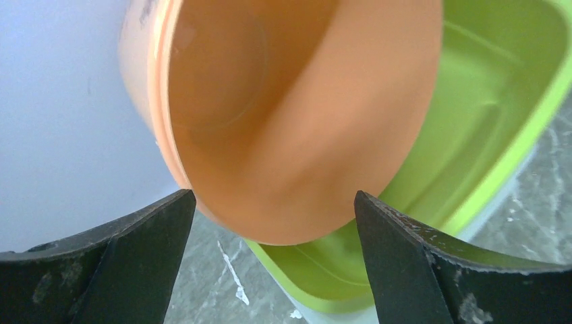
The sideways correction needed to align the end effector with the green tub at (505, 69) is 17.5 centimeters right.
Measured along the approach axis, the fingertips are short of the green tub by 11.8 centimeters.
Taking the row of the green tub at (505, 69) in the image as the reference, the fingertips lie below it.
